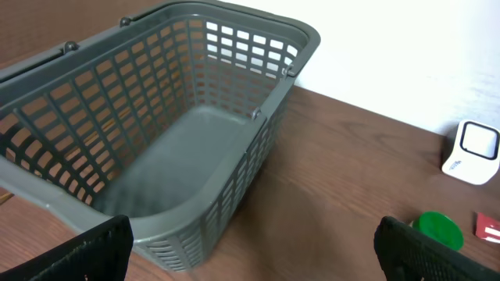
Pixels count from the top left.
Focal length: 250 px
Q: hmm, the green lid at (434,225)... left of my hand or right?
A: Right.
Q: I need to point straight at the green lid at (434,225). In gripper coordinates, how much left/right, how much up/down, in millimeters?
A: It's 293 millimetres right and 227 millimetres down in the gripper's frame.
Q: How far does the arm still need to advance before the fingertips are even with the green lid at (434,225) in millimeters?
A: 232 millimetres more.
